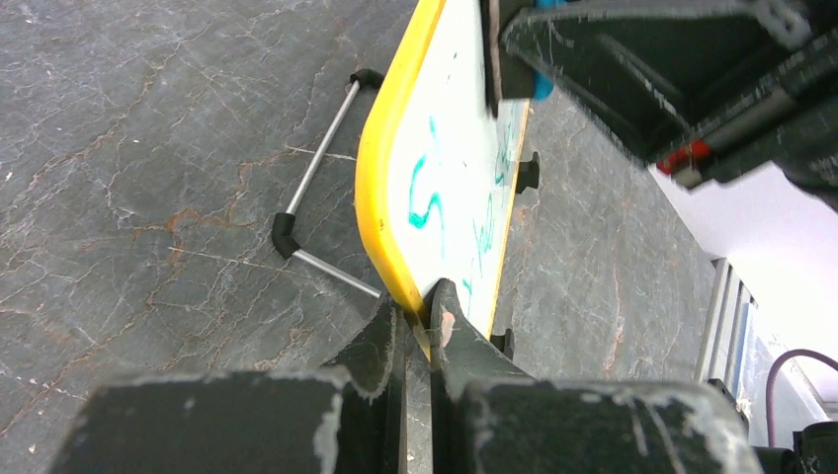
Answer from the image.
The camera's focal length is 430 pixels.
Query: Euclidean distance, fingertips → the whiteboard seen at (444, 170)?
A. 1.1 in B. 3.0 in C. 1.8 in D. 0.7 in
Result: C. 1.8 in
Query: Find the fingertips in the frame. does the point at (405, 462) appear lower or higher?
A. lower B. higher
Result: A. lower
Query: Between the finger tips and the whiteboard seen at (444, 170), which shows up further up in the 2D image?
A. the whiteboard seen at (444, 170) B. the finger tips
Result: A. the whiteboard seen at (444, 170)
